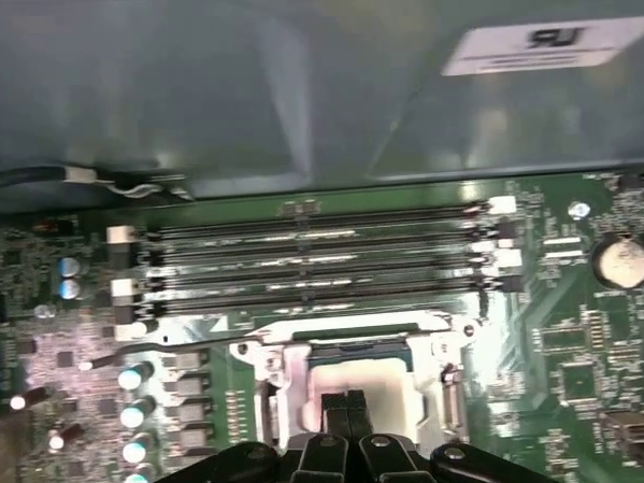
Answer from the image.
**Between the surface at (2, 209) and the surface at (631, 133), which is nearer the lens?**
The surface at (631, 133).

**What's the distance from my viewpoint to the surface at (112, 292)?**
0.177 metres.

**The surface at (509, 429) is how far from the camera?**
0.176 metres.

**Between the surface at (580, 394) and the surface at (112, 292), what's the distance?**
0.201 metres.

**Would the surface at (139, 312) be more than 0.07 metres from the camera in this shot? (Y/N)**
Y.

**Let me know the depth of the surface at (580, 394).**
0.178 metres.

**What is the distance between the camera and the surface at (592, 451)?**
0.177 metres.

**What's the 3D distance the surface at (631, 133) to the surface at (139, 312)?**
0.183 metres.

